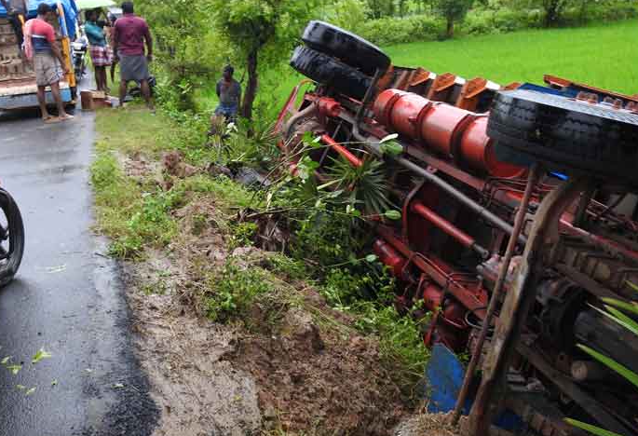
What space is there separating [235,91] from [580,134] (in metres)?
7.91

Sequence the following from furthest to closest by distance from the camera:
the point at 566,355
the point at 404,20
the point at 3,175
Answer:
the point at 404,20
the point at 3,175
the point at 566,355

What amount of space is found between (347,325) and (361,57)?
11.7ft

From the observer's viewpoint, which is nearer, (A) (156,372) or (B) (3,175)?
(A) (156,372)

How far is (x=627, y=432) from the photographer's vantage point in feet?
9.70

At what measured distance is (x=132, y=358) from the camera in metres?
3.49

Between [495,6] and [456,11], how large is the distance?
560 centimetres

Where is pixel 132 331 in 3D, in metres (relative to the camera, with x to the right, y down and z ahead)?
(-1.15, 0.70, 3.75)

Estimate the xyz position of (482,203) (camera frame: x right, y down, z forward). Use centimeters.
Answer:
(120, -11, 435)

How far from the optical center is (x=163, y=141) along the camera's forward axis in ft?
27.9

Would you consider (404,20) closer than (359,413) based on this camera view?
No

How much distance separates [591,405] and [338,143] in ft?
12.9

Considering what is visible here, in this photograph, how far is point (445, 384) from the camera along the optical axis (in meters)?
3.86

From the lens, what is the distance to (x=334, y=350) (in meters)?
4.01

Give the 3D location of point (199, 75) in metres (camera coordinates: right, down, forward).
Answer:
(-2.42, -2.89, 12.19)

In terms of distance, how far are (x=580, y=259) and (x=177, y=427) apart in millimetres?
2236

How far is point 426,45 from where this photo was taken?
2742 centimetres

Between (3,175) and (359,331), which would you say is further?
(3,175)

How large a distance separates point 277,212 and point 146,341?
235 centimetres

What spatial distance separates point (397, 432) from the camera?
3608mm

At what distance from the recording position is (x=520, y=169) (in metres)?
4.19

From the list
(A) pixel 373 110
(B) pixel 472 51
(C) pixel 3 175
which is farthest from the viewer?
(B) pixel 472 51

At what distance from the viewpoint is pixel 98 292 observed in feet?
13.9
